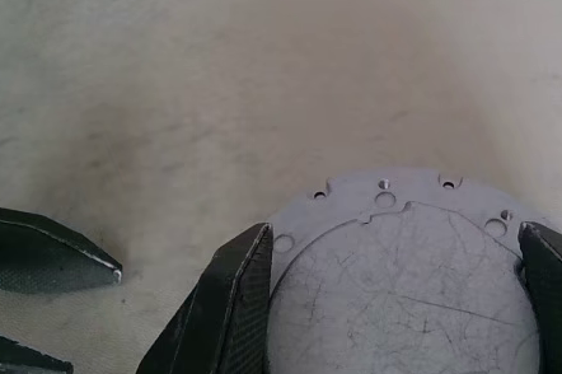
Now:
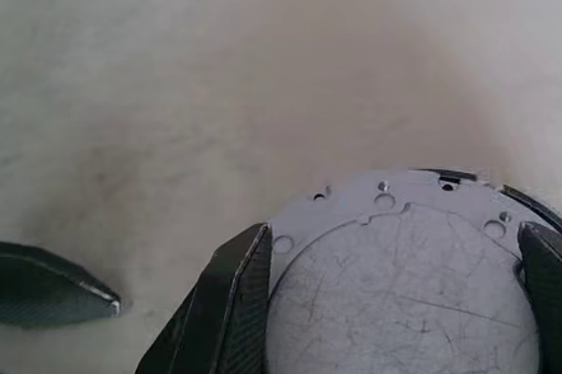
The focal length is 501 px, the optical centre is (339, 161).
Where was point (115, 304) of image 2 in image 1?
[117, 272]
